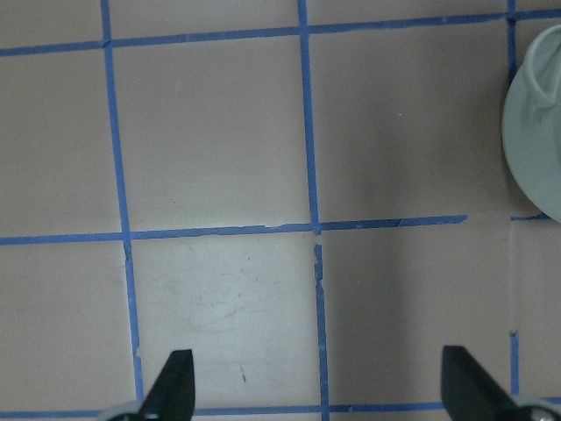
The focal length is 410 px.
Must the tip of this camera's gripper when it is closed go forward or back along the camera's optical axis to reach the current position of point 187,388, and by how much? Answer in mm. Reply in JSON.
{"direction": "back", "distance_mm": 24}

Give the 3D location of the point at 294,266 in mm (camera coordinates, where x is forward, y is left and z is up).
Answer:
(506, -14, -67)

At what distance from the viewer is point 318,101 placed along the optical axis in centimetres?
48.8

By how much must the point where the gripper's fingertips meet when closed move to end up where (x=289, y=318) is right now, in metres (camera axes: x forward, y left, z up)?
(0.351, 0.004, -0.077)

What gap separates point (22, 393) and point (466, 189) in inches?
24.68

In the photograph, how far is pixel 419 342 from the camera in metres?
0.509

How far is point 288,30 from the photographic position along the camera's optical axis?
484 mm

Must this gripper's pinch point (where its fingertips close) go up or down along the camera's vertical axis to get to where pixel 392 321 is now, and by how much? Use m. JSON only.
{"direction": "down", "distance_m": 0.079}

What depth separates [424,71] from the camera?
1.579 feet

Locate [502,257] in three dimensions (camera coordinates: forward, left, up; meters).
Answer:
(0.496, -0.268, -0.055)

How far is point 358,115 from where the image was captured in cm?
48.8

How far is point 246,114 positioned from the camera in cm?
49.2

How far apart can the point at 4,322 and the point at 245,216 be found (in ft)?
1.131

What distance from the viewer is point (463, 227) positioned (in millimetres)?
495

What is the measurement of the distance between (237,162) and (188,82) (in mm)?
113

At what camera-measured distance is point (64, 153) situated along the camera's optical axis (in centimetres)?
50.4

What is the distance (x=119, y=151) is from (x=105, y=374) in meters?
0.289

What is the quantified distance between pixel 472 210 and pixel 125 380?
1.600 feet

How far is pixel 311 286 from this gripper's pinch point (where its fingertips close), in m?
0.349

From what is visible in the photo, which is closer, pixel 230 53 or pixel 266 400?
pixel 230 53

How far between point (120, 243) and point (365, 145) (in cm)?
32.8

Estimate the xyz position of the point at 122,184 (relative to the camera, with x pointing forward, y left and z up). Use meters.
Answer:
(0.505, 0.199, 0.034)

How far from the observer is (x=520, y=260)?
1.627ft

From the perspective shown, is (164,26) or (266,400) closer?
(164,26)
